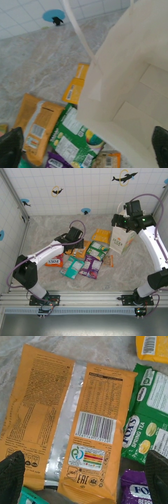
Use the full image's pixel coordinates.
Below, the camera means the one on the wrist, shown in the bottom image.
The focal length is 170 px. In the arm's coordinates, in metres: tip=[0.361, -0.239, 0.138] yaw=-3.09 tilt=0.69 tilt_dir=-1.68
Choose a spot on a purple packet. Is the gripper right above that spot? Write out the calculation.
Purple packet: at (135, 491)
Going straight down, the gripper lands at: (74, 448)
Gap right in the image ≈ 0.074 m
Gap up in the image ≈ -0.053 m
Image right, in the arm's axes = (cos(yaw), sin(yaw)) = (cos(-3.09), sin(-3.09)) = (-0.999, -0.052)
Image up, in the arm's axes = (-sin(yaw), cos(yaw)) = (0.052, -0.999)
Move = gap right × image right + gap up × image up = 0.074 × (-0.999, -0.052) + (-0.053) × (0.052, -0.999) = (-0.077, 0.049) m
Goal = tip + move = (0.361, -0.239) + (-0.077, 0.049) = (0.284, -0.190) m
Distance to move = √((-0.077)² + 0.049²) = 0.091 m
Lined up (within 0.02 m)? 0.091 ≥ 0.02, so no
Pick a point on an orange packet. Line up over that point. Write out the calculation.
Orange packet: at (96, 422)
Going straight down, the gripper lands at: (74, 448)
Gap right in the image ≈ 0.027 m
Gap up in the image ≈ 0.029 m
Image right, in the arm's axes = (cos(yaw), sin(yaw)) = (cos(-3.09), sin(-3.09)) = (-0.999, -0.052)
Image up, in the arm's axes = (-sin(yaw), cos(yaw)) = (0.052, -0.999)
Move = gap right × image right + gap up × image up = 0.027 × (-0.999, -0.052) + 0.029 × (0.052, -0.999) = (-0.025, -0.030) m
Goal = tip + move = (0.361, -0.239) + (-0.025, -0.030) = (0.336, -0.269) m
Distance to move = √((-0.025)² + (-0.030)²) = 0.039 m
Lined up already (within 0.02 m)? 0.039 ≥ 0.02, so no
